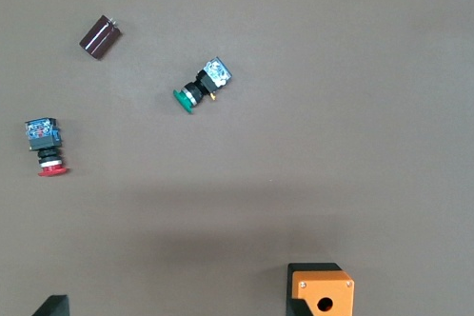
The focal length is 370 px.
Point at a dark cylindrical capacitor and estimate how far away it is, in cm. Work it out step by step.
Pixel: (104, 33)
Endpoints: (88, 52), (113, 22)
Span in pixels = √((113 - 88)² + (52 - 22)²) = 39 px
Physical span ≈ 5.2 cm
Depth = focal length × physical span / span in pixels = 370 × 5.2 / 39 = 49.3 cm
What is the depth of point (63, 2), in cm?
50.4
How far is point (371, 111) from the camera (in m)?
0.53
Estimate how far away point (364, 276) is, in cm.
56.7
